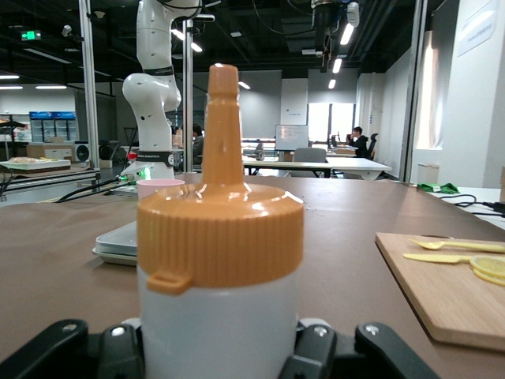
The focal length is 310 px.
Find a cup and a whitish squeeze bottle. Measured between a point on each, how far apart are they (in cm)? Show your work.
Cup: pixel (146, 187), depth ≈ 46.5 cm
Whitish squeeze bottle: pixel (222, 238), depth ≈ 8.2 cm
Gap in the image plane ≈ 15.7 cm
Depth gap = 46.5 - 8.2 = 38.3 cm
Straight-line distance = sqrt(gap in the image plane^2 + depth gap^2) = sqrt(15.7^2 + 38.3^2) = 41.4 cm
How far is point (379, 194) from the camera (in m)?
1.169
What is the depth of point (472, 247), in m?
0.513
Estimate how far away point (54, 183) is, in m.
1.614
